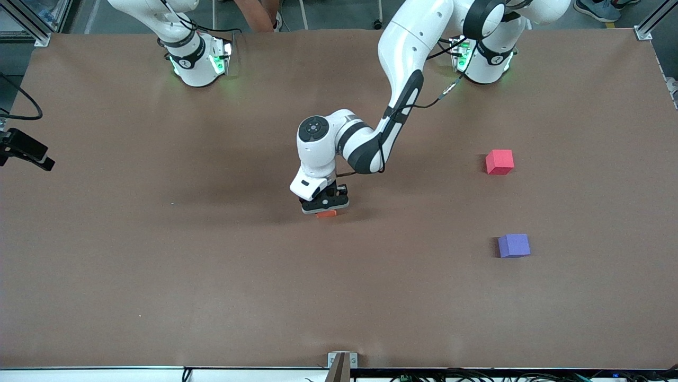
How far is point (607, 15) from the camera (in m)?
2.42
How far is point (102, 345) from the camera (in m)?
0.99
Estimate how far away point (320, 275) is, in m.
1.05
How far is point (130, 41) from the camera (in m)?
1.38
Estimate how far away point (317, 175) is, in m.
0.84
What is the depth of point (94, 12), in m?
2.52
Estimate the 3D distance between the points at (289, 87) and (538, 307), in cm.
107.7
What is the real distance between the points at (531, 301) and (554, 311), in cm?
6.4
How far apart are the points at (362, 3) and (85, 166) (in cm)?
208.6
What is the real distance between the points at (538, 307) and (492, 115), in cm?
64.0
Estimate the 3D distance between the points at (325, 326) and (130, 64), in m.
1.20
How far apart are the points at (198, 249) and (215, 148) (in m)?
0.35
